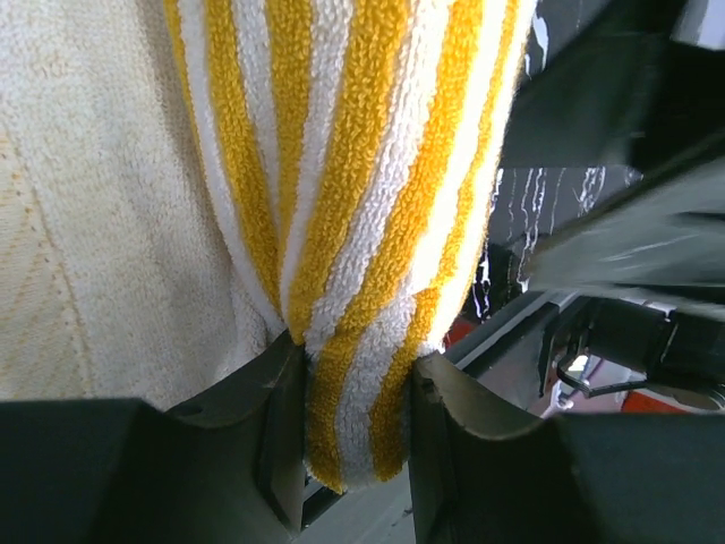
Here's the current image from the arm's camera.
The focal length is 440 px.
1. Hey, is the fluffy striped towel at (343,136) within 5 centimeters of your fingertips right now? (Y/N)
N
